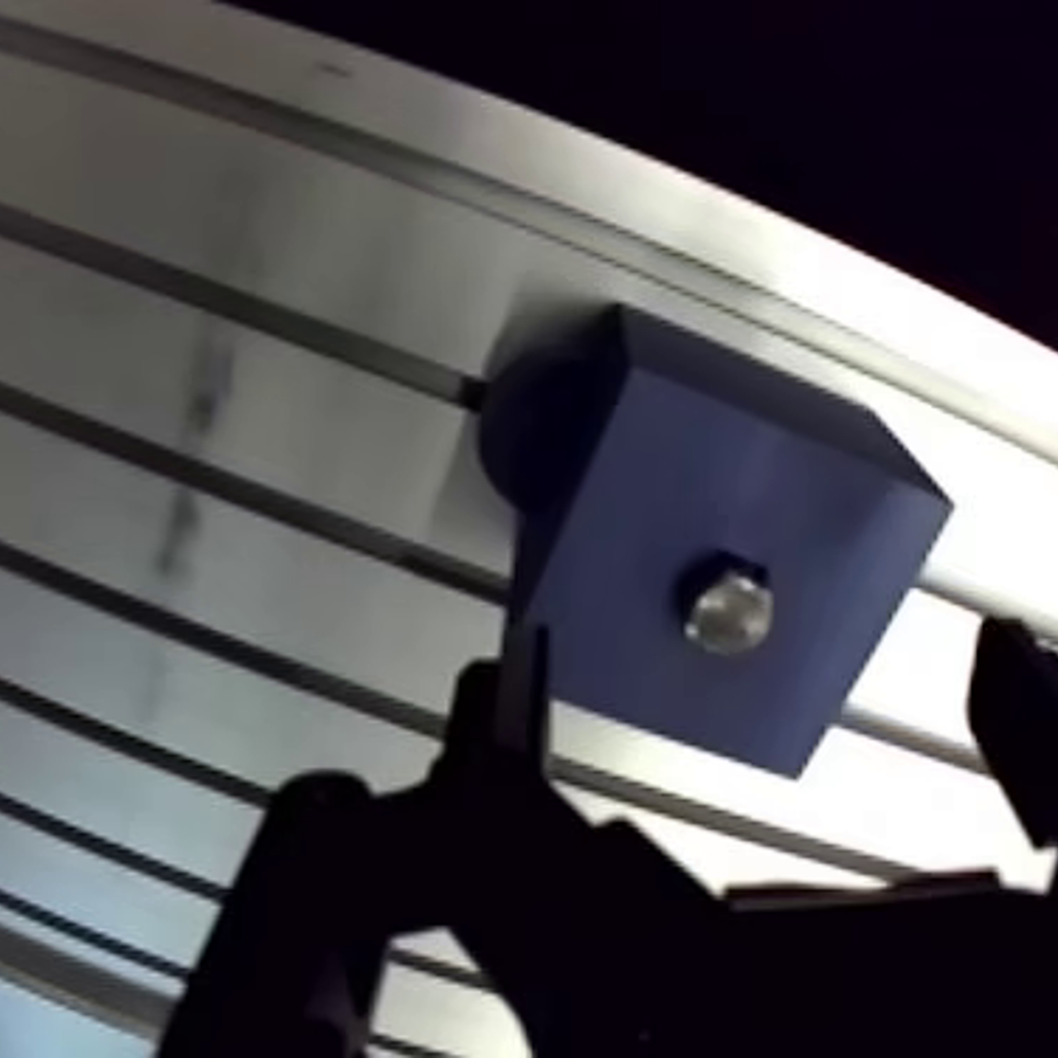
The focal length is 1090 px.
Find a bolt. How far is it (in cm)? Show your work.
Location: (733, 606)
Edge pixels: (703, 645), (763, 585)
Apparent size = √((763 − 703)² + (645 − 585)²) = 85 px
True size ≈ 1.8 cm
Depth = focal length × true size / apparent size = 1090 × 1.8 / 85 = 23.1 cm
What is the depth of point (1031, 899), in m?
0.102
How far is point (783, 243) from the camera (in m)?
0.263
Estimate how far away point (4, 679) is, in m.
0.317
